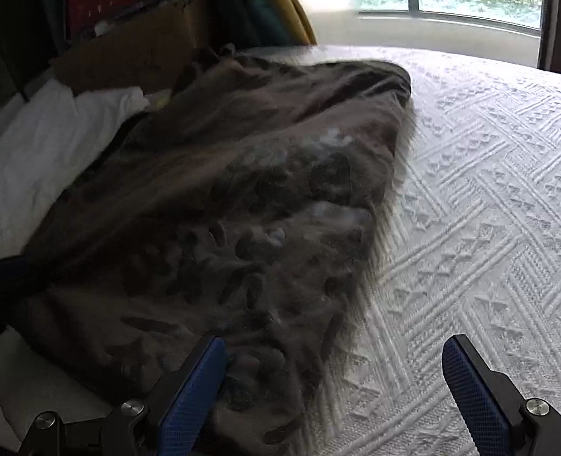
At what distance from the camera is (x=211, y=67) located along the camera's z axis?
0.312m

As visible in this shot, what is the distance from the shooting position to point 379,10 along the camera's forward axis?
156.7 centimetres

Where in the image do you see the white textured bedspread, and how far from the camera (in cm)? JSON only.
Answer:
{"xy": [552, 234], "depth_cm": 14.8}

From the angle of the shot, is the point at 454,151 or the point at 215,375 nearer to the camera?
the point at 215,375

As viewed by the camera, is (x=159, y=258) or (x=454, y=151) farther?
(x=454, y=151)

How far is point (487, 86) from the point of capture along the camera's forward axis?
0.950ft

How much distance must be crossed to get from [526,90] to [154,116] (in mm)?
392

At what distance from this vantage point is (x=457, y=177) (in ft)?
0.657

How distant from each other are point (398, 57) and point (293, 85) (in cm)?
19.6

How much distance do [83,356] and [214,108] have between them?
217 mm

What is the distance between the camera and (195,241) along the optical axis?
16.9 centimetres

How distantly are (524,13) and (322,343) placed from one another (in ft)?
6.550

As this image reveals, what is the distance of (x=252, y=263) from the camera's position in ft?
0.512

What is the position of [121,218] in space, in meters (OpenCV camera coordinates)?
(-0.099, -0.007, 0.188)

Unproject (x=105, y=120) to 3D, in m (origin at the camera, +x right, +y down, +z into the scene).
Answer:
(-0.215, -0.131, 0.345)

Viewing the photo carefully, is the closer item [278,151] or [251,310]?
[251,310]

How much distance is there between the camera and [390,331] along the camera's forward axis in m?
0.140

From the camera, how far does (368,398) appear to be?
0.399 ft
